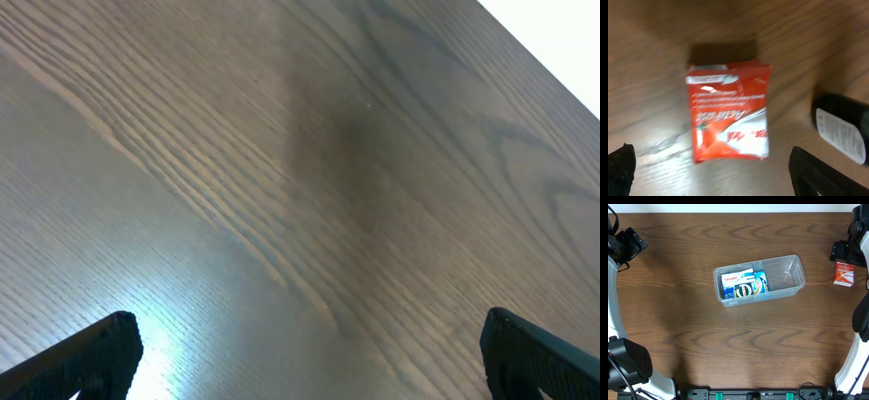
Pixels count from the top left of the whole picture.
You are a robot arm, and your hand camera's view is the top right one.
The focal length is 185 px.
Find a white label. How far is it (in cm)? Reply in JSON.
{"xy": [853, 130], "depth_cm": 14.4}
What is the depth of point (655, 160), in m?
0.196
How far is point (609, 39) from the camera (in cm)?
16.3
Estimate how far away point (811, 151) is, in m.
0.211
